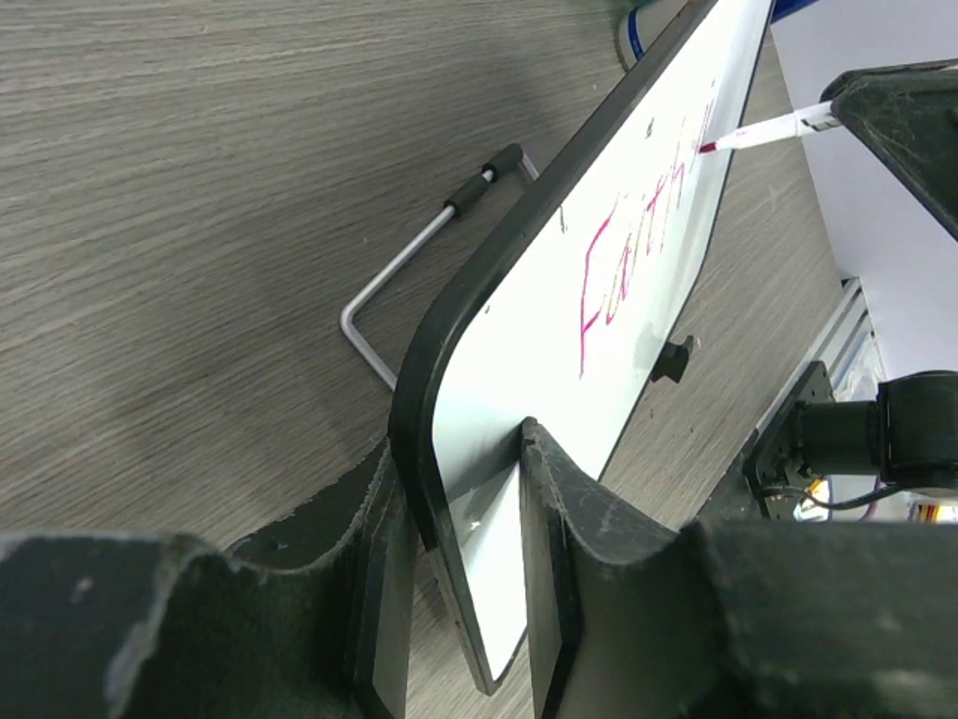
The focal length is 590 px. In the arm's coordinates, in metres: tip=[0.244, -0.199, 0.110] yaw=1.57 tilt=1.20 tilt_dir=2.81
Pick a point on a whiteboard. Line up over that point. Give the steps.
Whiteboard: at (550, 328)
Spot straight below the gripper: (305, 450)
Error right in the picture: about 0.004 m
Error up in the picture: about 0.023 m
Picture right, in the arm's axes = (cos(yaw), sin(yaw)) = (cos(1.57), sin(1.57)) = (0.001, 1.000)
Picture up, in the arm's axes = (-sin(yaw), cos(yaw)) = (-1.000, 0.001)
Move = error right * picture right + error up * picture up = 0.004 * (0.001, 1.000) + 0.023 * (-1.000, 0.001) = (-0.023, 0.004) m
Goal = tip + move = (0.244, -0.199) + (-0.023, 0.004) = (0.221, -0.195) m
Length of the move = sqrt((-0.023)^2 + 0.004^2) = 0.023 m
Lined up already (within 0.02 m)? 0.023 >= 0.02, so no
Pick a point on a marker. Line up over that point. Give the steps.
Marker: at (816, 119)
Spot straight below the gripper: (305, 450)
Error right in the picture: about 0.127 m
Error up in the picture: about 0.120 m
Picture right, in the arm's axes = (cos(yaw), sin(yaw)) = (cos(1.57), sin(1.57)) = (0.001, 1.000)
Picture up, in the arm's axes = (-sin(yaw), cos(yaw)) = (-1.000, 0.001)
Move = error right * picture right + error up * picture up = 0.127 * (0.001, 1.000) + 0.120 * (-1.000, 0.001) = (-0.120, 0.127) m
Goal = tip + move = (0.244, -0.199) + (-0.120, 0.127) = (0.124, -0.072) m
Length of the move = sqrt((-0.120)^2 + 0.127^2) = 0.175 m
Lined up already (within 0.02 m)? 0.175 >= 0.02, so no
